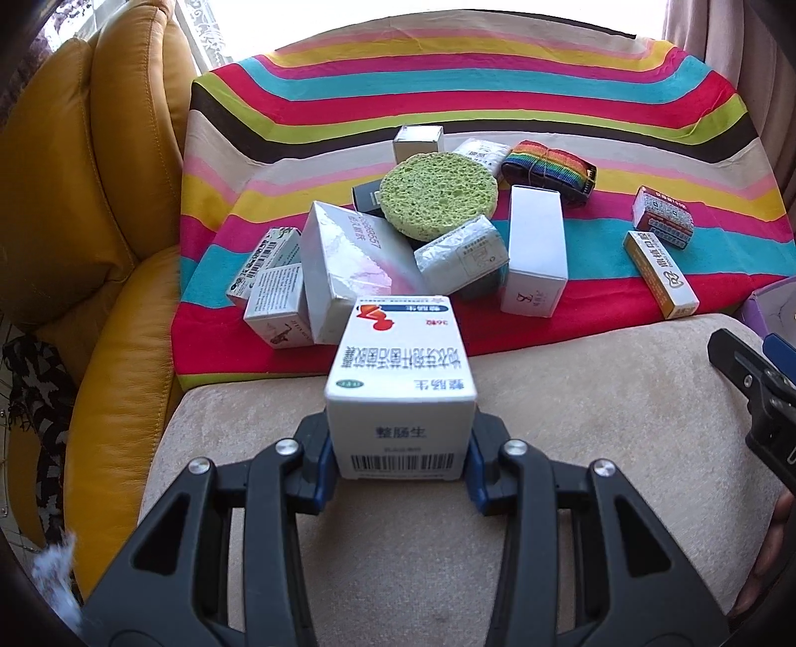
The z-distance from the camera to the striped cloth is 0.38m.
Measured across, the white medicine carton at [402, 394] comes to 0.04m.
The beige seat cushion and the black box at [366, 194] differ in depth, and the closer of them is the beige seat cushion.
